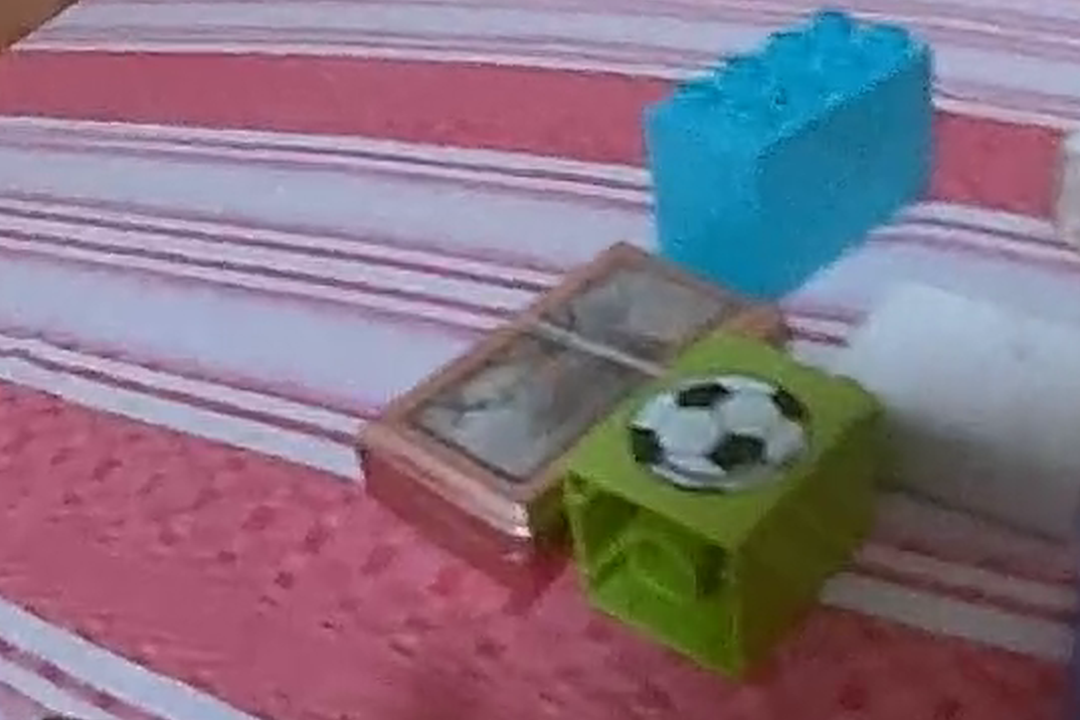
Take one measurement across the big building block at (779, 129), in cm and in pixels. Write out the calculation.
Real size ≈ 5.0 cm
Edge pixels: (728, 59), (862, 243)
Size in pixels = √((862 - 728)² + (243 - 59)²) = 228 px
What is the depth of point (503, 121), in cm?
33.7
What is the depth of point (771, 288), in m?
0.256
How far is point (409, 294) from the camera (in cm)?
27.4
